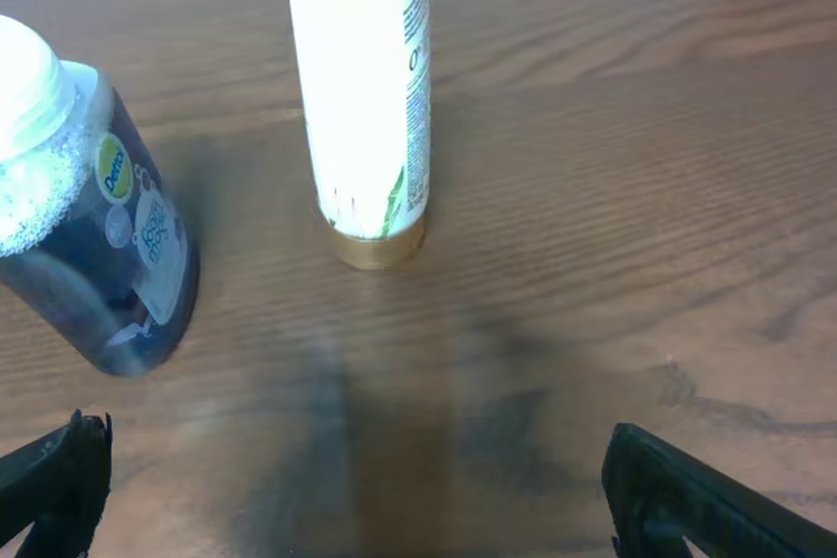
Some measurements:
The bottle near (47, 203) is located 11.5 cm from the end effector's fingertips.
